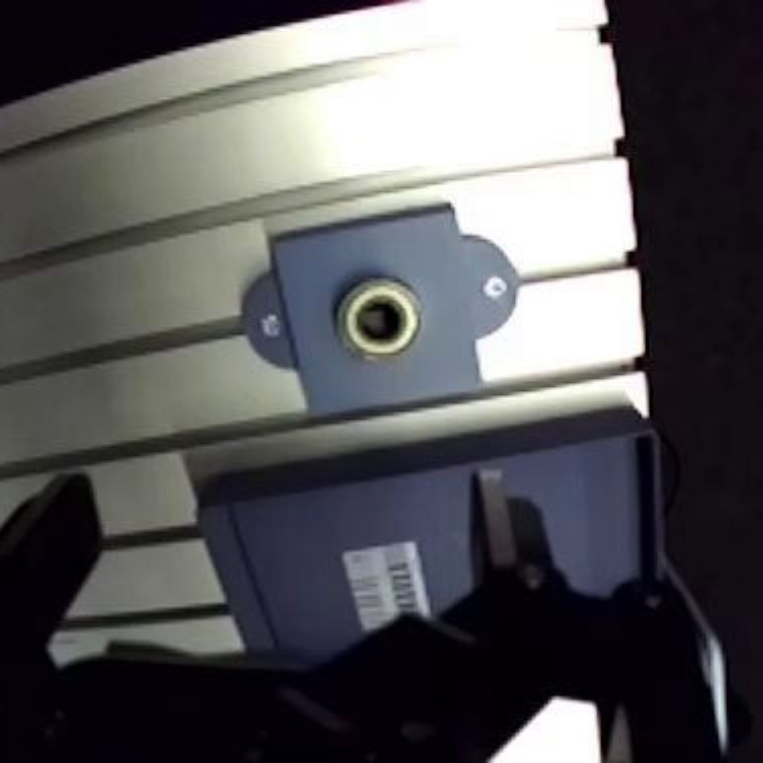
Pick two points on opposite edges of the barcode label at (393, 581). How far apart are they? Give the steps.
Physical size ≈ 3.6 cm
Edges: (352, 592), (421, 575)
Apparent size = √((421 - 352)² + (592 - 575)²) = 71 px
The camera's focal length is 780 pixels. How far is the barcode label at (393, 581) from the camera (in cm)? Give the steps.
Distance = focal length · physical size / apparent size = 780 · 3.6 / 71 = 39.5 cm
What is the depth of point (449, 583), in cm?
38.4
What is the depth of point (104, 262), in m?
0.322
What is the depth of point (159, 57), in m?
0.290
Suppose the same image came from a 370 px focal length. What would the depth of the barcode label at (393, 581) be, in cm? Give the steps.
Distance = focal length · physical size / apparent size = 370 · 3.6 / 71 = 18.8 cm
